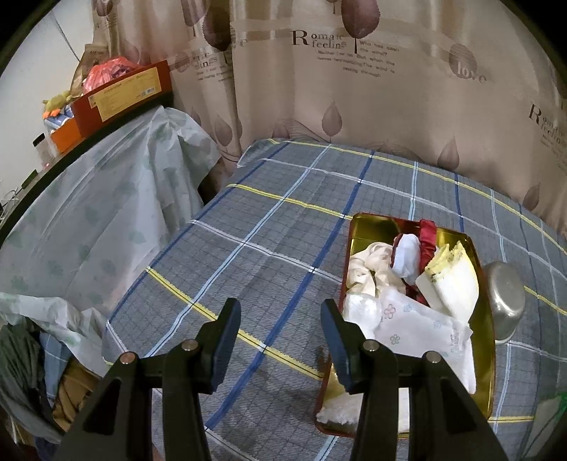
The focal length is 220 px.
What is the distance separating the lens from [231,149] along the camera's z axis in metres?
0.524

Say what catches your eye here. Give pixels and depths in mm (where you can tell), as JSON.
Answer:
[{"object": "white sock", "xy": [408, 255], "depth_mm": 172}, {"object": "upturned steel bowl", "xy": [505, 298]}, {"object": "flower-print packet", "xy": [418, 326], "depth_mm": 142}, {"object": "patterned curtain", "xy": [354, 88], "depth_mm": 353}, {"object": "yellow-edged folded cloth", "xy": [450, 280], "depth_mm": 137}, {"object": "draped side table", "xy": [89, 212]}]

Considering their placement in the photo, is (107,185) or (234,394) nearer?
(234,394)

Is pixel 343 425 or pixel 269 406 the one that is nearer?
pixel 343 425

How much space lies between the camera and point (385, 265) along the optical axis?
0.193m

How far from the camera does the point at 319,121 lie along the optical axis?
46.5cm

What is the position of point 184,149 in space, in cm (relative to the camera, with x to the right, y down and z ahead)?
(-33.9, -33.6, 66.7)

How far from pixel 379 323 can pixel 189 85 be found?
771mm

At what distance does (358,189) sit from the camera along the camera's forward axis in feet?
1.161

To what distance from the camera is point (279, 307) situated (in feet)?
0.752

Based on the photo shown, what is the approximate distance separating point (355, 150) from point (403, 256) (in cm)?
35.9

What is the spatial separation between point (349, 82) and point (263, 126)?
24.3cm

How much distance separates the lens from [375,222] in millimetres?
250

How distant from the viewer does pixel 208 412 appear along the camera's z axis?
0.154 meters

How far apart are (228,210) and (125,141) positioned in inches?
18.82

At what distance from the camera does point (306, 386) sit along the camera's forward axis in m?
0.172

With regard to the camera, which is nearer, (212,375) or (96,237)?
(212,375)

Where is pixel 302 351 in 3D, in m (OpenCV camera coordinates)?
(0.022, 0.106, 0.195)
